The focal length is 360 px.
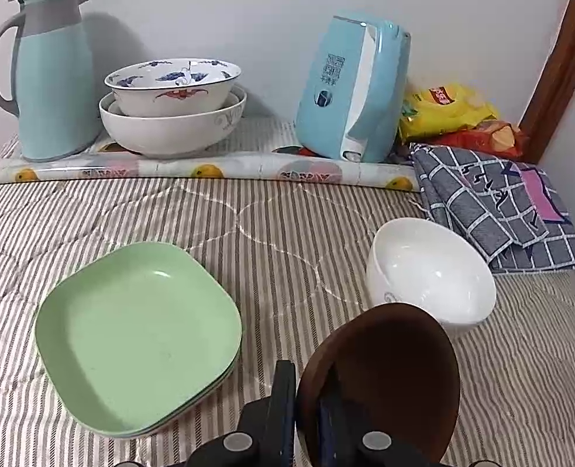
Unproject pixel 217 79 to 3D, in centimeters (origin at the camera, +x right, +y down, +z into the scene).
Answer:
(-10.2, -22.7, 48.4)

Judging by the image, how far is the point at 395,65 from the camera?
1.173ft

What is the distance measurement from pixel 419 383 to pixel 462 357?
21.4cm

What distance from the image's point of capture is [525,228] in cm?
41.8

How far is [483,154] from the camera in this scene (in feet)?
1.474

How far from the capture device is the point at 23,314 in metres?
0.257

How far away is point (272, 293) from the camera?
31.8 cm

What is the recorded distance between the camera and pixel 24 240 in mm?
318

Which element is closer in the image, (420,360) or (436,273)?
(420,360)

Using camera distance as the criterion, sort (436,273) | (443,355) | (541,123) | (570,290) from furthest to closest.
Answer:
(541,123) → (570,290) → (436,273) → (443,355)

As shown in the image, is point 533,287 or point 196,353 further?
point 533,287

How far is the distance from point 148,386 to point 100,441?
0.056 m

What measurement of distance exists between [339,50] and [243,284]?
315mm

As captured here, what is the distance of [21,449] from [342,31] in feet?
1.772

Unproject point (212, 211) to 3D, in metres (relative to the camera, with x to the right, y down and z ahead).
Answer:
(-0.082, -0.025, 0.387)

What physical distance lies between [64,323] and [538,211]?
23.27 inches

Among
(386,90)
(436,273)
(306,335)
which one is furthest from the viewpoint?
(386,90)

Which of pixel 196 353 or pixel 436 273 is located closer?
pixel 196 353

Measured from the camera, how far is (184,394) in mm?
225

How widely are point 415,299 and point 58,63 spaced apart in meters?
0.502

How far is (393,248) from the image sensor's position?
327mm

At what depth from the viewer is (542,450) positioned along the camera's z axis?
0.732 feet

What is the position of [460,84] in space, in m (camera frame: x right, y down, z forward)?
(0.315, -0.289, 0.575)
